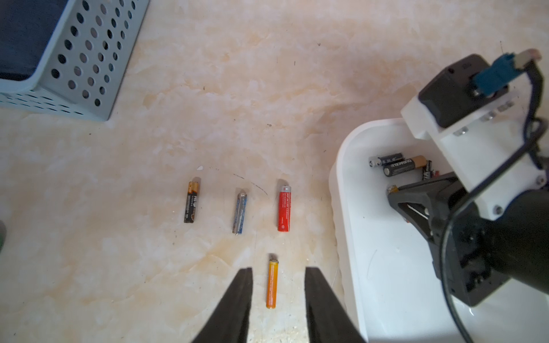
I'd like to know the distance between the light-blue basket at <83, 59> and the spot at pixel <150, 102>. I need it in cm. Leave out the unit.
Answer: 6.7
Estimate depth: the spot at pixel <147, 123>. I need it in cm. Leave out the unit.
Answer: 24.1
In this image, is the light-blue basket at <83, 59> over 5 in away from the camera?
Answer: yes
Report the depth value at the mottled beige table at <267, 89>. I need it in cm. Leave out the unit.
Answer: 26.1
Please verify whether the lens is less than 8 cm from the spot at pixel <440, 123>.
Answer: no
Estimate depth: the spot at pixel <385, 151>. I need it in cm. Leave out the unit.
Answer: 24.8
